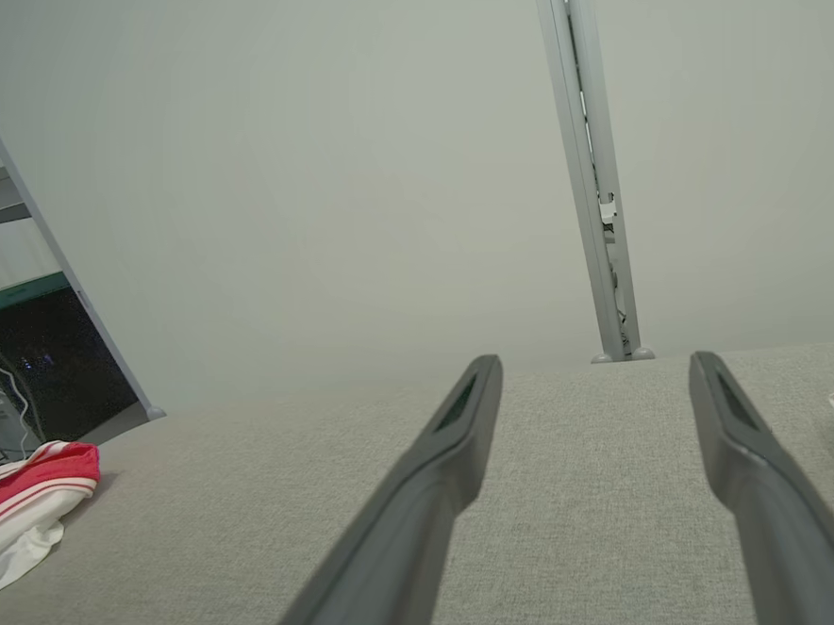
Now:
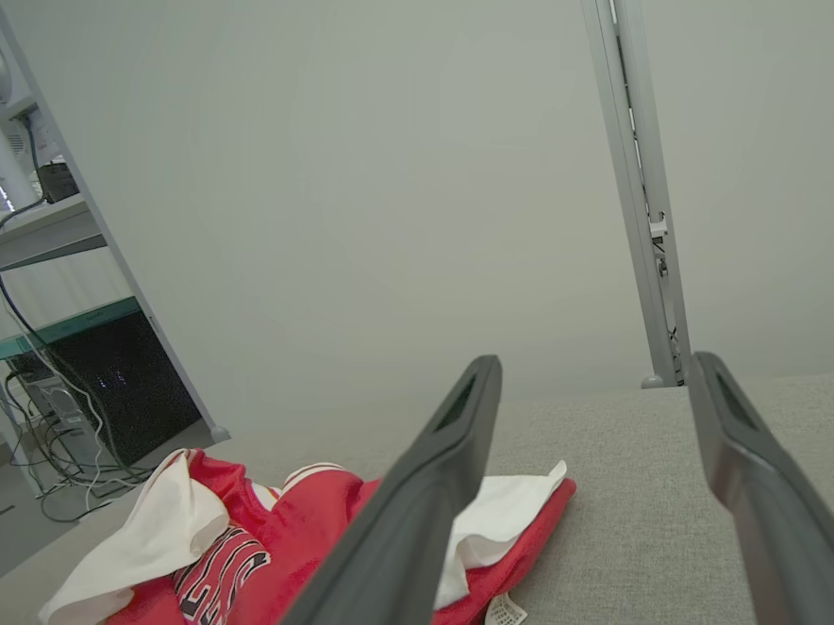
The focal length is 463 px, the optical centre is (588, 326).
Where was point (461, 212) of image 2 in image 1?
[410, 188]
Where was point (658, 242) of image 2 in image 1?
[608, 226]
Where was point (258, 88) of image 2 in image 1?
[195, 51]
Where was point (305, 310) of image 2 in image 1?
[246, 286]
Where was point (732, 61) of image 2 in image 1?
[680, 47]
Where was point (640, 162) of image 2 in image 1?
[590, 143]
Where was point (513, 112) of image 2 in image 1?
[464, 88]
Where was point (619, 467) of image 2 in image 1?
[556, 433]
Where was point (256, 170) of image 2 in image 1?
[192, 137]
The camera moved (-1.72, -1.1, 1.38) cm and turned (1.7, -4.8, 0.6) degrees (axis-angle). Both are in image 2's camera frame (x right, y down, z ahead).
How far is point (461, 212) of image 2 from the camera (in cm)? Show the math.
Match in image 1: (410, 188)
Lens distortion: small
With the camera's turn undone = (410, 188) rotated by (-1.7, 4.8, -0.6) degrees = (453, 208)
Shift in x = 453 - 461 = -8 px, too small to triangulate
Depth by eye ≈ 71.1 cm
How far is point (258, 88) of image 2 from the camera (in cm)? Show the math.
Match in image 1: (195, 51)
Lens distortion: too large to triangulate
Depth by eye ≈ 68.8 cm
